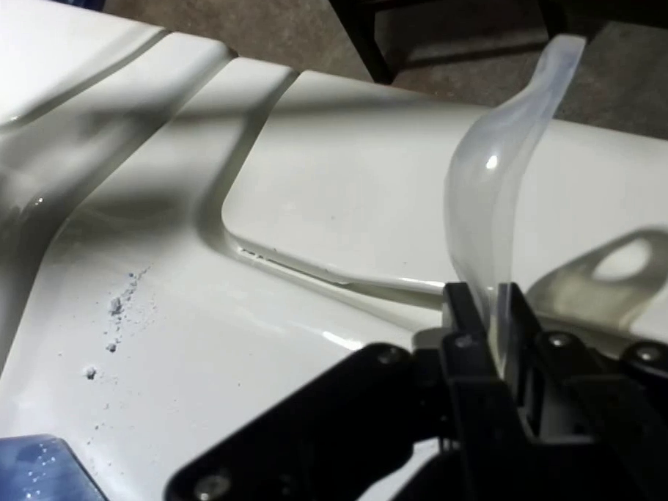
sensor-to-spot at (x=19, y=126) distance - 377 mm
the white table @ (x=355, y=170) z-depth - 279 mm
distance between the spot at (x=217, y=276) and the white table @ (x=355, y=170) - 87 mm
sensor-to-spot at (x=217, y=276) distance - 265 mm
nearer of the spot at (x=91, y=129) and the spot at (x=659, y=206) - The spot at (x=659, y=206)
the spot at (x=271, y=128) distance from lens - 316 mm
